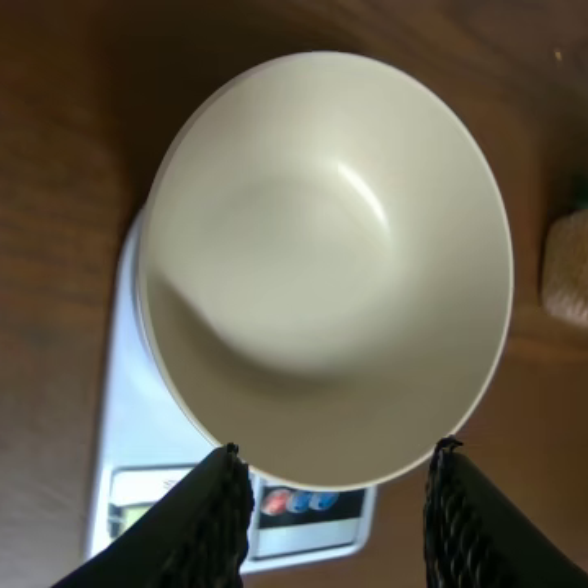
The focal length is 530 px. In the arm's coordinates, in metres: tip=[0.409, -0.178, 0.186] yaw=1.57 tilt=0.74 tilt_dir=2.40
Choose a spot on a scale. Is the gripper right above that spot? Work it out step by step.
Scale: pixel (311, 525)
Where the gripper would land: (191, 412)
Gap right in the image ≈ 0.095 m
Gap up in the image ≈ -0.081 m
Image right, in the arm's axes = (cos(yaw), sin(yaw)) = (cos(1.57), sin(1.57)) = (0.001, 1.000)
Image up, in the arm's axes = (-sin(yaw), cos(yaw)) = (-1.000, 0.001)
Move = gap right * image right + gap up * image up = 0.095 * (0.001, 1.000) + (-0.081) * (-1.000, 0.001) = (0.081, 0.095) m
New position = tip + move = (0.409, -0.178) + (0.081, 0.095) = (0.490, -0.083) m
Distance to move = sqrt(0.081^2 + 0.095^2) = 0.125 m
Lined up (within 0.02 m)? 0.125 >= 0.02, so no
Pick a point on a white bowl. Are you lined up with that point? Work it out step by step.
White bowl: pixel (325, 245)
Where the gripper would land: (191, 412)
Gap right in the image ≈ 0.084 m
Gap up in the image ≈ 0.070 m
Image right, in the arm's axes = (cos(yaw), sin(yaw)) = (cos(1.57), sin(1.57)) = (0.001, 1.000)
Image up, in the arm's axes = (-sin(yaw), cos(yaw)) = (-1.000, 0.001)
Move = gap right * image right + gap up * image up = 0.084 * (0.001, 1.000) + 0.070 * (-1.000, 0.001) = (-0.070, 0.084) m
New position = tip + move = (0.409, -0.178) + (-0.070, 0.084) = (0.339, -0.094) m
Distance to move = sqrt((-0.070)^2 + 0.084^2) = 0.109 m
Lined up (within 0.02 m)? 0.109 >= 0.02, so no
